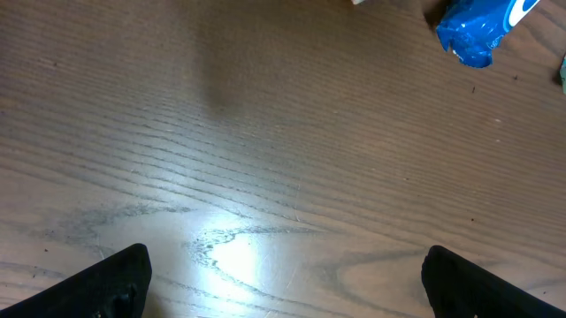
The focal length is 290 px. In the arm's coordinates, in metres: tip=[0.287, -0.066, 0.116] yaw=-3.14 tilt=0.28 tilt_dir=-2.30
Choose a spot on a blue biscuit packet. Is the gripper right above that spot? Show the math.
Blue biscuit packet: at (478, 21)
Going straight down, the gripper lands at: (251, 162)
Gap right in the image ≈ 0.144 m
Gap up in the image ≈ 0.099 m
Image right, in the arm's axes = (cos(yaw), sin(yaw)) = (cos(-3.14), sin(-3.14)) = (-1.000, -0.002)
Image up, in the arm's axes = (-sin(yaw), cos(yaw)) = (0.002, -1.000)
Move = gap right × image right + gap up × image up = 0.144 × (-1.000, -0.002) + 0.099 × (0.002, -1.000) = (-0.144, -0.099) m
Target = tip + move = (0.287, -0.066) + (-0.144, -0.099) = (0.143, -0.165) m
Distance to move = √((-0.144)² + (-0.099)²) = 0.175 m
Lined up (within 0.02 m)? 0.175 ≥ 0.02, so no
